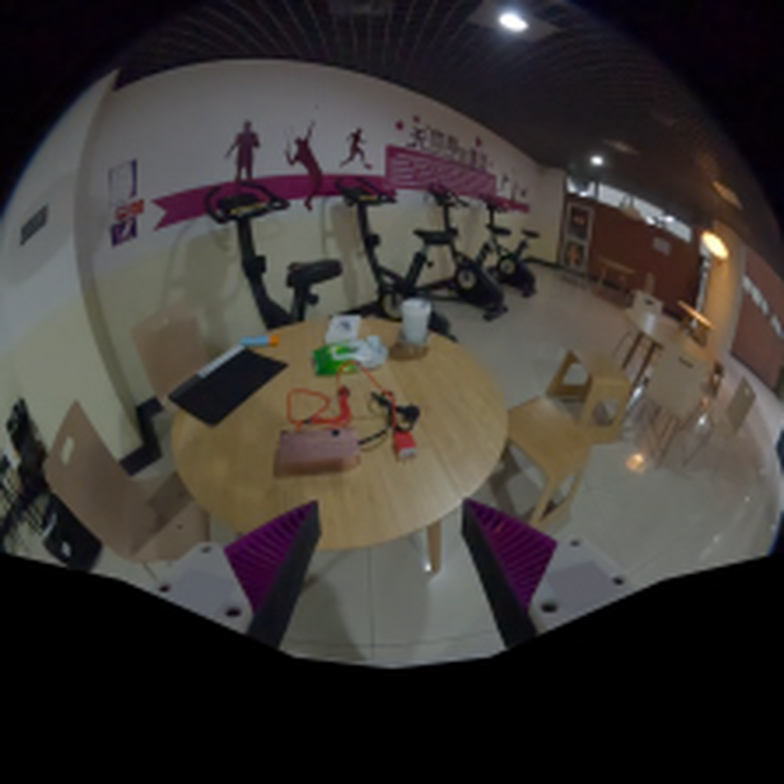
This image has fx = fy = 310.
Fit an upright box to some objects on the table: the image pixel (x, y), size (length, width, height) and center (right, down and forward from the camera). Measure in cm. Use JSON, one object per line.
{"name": "pink case", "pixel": [299, 453], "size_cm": [16.4, 8.0, 3.3], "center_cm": [-14.6, 12.4, 59.0]}
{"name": "red charger", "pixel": [404, 442], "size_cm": [4.8, 3.8, 1.9], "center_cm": [2.8, 11.2, 62.7]}

